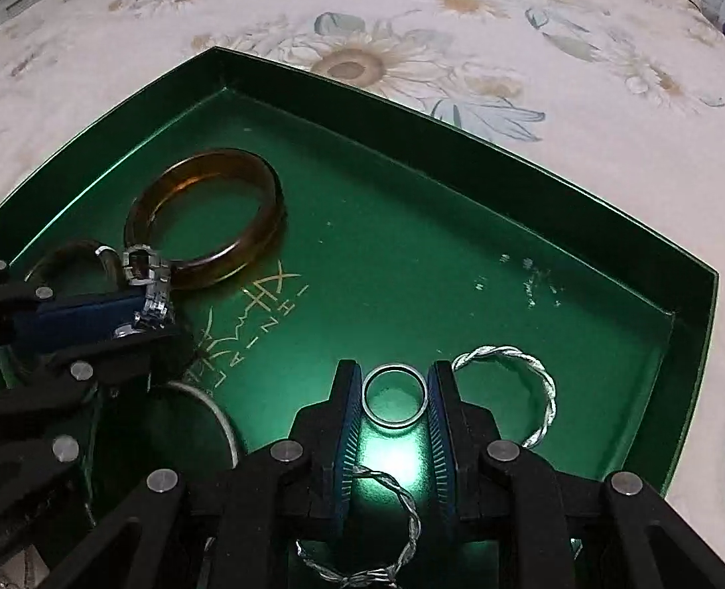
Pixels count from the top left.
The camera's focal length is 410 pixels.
Comparing pixel 523,435 and pixel 452,449, the smaller distance from the camera belongs to pixel 452,449.
Of pixel 254,518 and pixel 422,240, the one with the larger depth is pixel 422,240.
The distance between the camera and pixel 184,370 comes out to 13.9 centimeters.
The estimated depth of pixel 82,75 from the camera is 29.1 centimeters.
